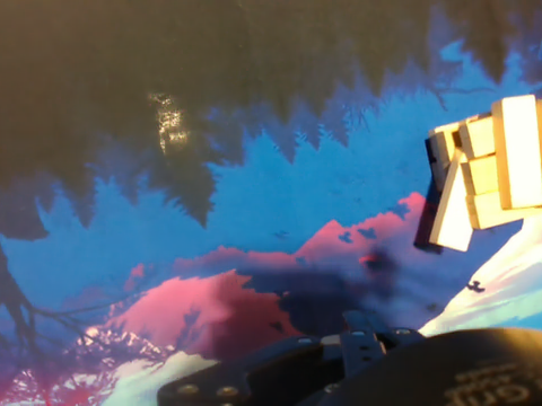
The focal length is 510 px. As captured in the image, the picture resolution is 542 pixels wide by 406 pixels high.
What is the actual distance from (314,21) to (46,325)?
12.69 inches

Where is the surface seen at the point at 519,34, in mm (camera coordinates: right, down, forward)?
(217, -147, 446)

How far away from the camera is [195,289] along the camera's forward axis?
0.415 metres

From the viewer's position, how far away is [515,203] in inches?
14.05

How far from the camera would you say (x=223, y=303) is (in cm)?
41.8

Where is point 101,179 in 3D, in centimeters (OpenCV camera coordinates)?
(-13.3, -1.8, 40.2)

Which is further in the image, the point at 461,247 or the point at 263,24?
the point at 263,24

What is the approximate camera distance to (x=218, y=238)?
1.365 ft

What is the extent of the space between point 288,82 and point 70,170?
18.6cm

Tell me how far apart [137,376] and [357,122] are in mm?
274

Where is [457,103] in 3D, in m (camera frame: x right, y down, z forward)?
(0.161, -0.086, 0.441)

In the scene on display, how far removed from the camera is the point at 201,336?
41.6cm

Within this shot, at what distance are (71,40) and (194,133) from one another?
11.5cm

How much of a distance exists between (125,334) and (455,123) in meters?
0.322

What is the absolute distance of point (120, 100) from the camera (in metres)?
0.401

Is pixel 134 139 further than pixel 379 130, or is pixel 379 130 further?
pixel 379 130

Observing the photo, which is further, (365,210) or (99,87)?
(365,210)

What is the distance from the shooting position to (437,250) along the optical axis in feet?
1.452

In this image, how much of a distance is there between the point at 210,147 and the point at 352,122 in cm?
12.1

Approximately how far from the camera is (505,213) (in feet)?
1.218

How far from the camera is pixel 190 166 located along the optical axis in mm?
411
